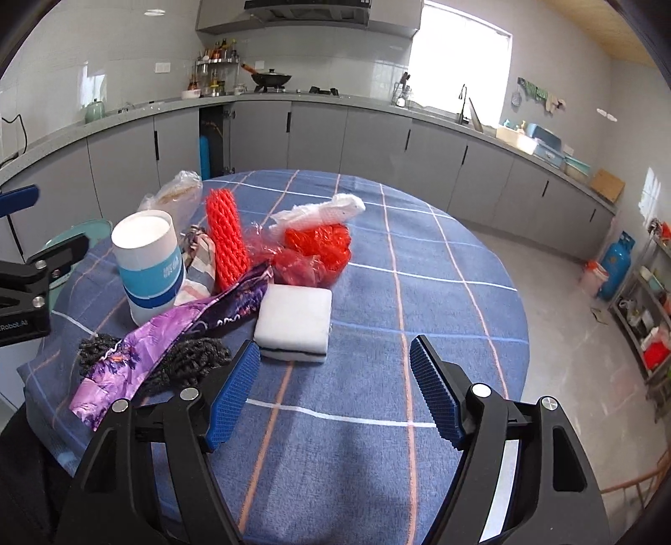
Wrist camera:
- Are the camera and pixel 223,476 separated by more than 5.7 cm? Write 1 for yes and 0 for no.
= 1
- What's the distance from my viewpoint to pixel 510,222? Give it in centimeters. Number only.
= 181.0
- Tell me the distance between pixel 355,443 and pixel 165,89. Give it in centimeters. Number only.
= 229.3
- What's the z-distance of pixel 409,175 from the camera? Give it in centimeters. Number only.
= 172.1
